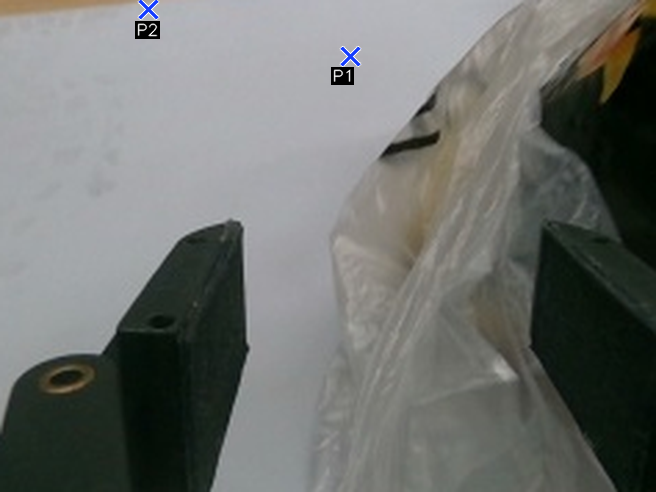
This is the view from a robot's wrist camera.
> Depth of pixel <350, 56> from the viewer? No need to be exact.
15 inches
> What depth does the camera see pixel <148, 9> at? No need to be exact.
16 inches
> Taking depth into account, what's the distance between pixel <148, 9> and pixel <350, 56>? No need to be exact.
6 inches
